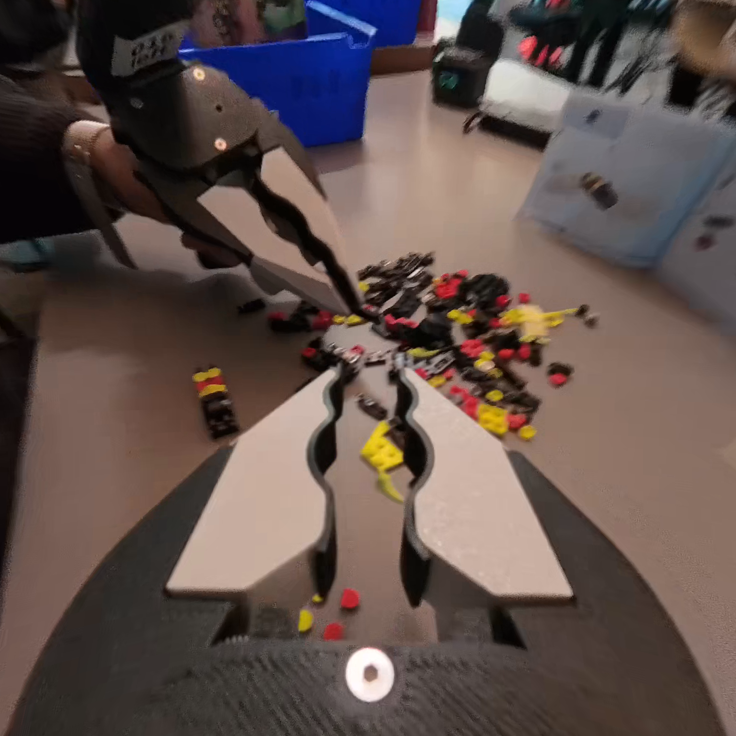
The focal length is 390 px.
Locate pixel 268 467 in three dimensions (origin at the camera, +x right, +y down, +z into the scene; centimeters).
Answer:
(-2.2, 2.3, 8.6)

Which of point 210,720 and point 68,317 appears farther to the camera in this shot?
point 68,317

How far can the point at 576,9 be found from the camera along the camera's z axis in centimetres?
183.7

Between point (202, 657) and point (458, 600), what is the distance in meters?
0.041

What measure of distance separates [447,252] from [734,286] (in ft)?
0.689

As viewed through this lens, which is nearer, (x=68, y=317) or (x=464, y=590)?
(x=464, y=590)

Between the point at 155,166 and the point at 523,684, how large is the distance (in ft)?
0.850

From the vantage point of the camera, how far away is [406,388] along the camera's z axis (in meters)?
0.121

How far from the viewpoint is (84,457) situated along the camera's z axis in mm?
221

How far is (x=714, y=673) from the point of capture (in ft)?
0.479

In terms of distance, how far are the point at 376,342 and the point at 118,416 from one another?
172mm

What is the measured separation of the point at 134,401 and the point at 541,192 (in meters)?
0.384

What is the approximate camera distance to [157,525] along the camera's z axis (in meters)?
0.072

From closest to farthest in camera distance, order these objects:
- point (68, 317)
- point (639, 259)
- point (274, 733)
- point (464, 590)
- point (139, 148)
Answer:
point (274, 733) < point (464, 590) < point (139, 148) < point (68, 317) < point (639, 259)

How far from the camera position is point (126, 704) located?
0.143 ft

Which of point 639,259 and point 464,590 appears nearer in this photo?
point 464,590

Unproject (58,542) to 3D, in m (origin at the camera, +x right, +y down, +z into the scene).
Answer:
(-0.154, 0.088, 0.188)

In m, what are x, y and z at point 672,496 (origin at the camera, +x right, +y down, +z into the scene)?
(0.162, 0.070, 0.200)

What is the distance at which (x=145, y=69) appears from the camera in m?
0.219

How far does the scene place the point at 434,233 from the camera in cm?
38.3

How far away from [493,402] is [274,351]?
15.2 centimetres

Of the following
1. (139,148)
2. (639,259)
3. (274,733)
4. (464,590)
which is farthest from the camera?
(639,259)

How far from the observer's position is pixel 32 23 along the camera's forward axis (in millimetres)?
823
